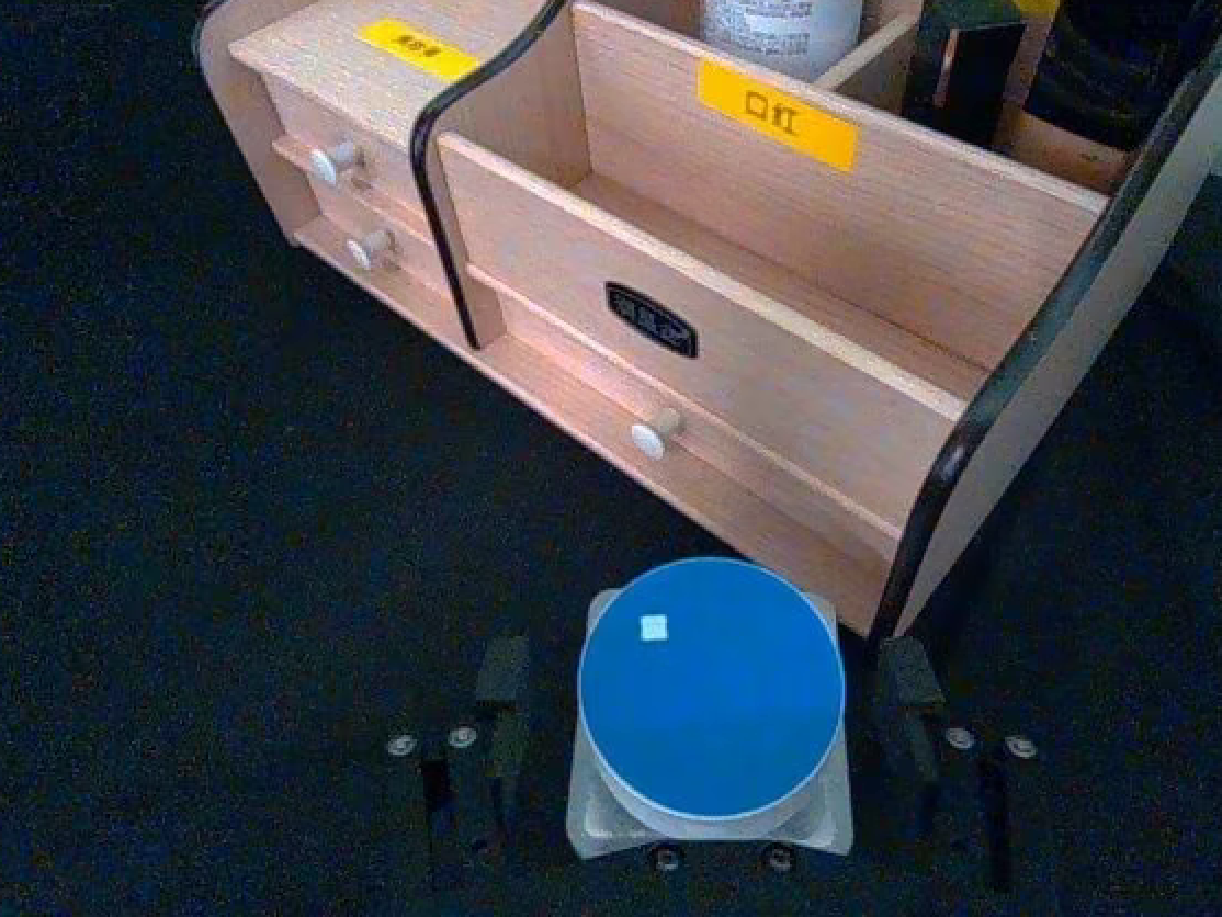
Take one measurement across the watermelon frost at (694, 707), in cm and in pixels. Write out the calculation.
Actual size ≈ 5.2 cm
Edges: (578, 709), (845, 705)
Apparent size = sqrt((845 - 578)^2 + (709 - 705)^2) = 267 px
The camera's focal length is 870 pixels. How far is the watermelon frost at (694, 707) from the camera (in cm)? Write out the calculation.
Distance = focal length * actual size / apparent size = 870 * 5.2 / 267 = 16.9 cm
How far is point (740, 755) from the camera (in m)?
0.16
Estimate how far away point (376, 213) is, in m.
0.30
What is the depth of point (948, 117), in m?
0.22
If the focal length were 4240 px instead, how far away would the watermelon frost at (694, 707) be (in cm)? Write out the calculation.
Distance = focal length * actual size / apparent size = 4240 * 5.2 / 267 = 82.6 cm
